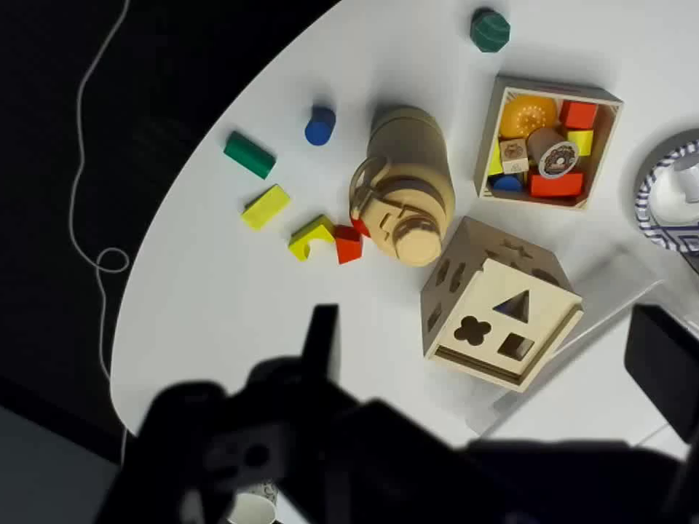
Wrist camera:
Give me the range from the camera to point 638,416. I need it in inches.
~33.0 inches
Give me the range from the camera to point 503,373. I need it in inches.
~26.6 inches
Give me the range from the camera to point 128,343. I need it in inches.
~34.5 inches
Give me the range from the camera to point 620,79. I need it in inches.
~23.7 inches
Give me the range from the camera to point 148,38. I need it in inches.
~53.9 inches
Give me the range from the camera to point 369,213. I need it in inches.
~18.0 inches
